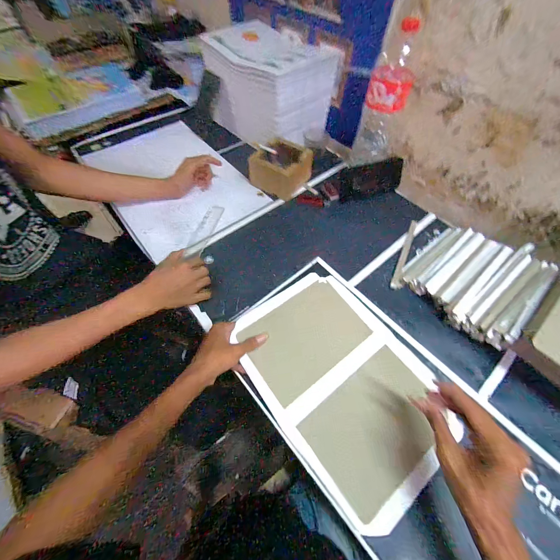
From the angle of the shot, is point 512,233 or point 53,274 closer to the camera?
point 53,274

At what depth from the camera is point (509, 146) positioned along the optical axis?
1.671ft

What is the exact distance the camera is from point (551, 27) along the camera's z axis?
0.393m

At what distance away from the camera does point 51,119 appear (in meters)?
0.739

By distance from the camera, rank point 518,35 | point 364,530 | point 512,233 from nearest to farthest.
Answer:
point 364,530
point 518,35
point 512,233

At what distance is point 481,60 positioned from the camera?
470mm

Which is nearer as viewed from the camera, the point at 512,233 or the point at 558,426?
the point at 558,426

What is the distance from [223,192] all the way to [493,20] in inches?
23.58

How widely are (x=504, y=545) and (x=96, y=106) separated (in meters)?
1.267

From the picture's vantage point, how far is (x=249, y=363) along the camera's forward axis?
0.411m

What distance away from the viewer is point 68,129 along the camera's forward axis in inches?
29.80

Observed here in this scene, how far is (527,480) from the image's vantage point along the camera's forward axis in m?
0.356

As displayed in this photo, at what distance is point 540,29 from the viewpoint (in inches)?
15.81

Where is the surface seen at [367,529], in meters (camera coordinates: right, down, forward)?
(0.115, 0.327, 0.330)

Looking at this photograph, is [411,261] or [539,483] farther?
[411,261]

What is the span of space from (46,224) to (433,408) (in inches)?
27.87

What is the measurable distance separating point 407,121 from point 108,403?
807mm

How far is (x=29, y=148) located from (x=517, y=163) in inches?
37.70

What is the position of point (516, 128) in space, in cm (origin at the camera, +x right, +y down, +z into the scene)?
(45.8, -29.2, 48.7)

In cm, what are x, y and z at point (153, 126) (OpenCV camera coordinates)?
(-40.1, -48.7, 79.9)

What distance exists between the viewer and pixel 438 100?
0.556 metres

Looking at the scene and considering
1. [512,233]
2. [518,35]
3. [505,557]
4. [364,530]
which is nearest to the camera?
[505,557]

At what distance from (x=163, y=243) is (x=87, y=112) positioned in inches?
24.11
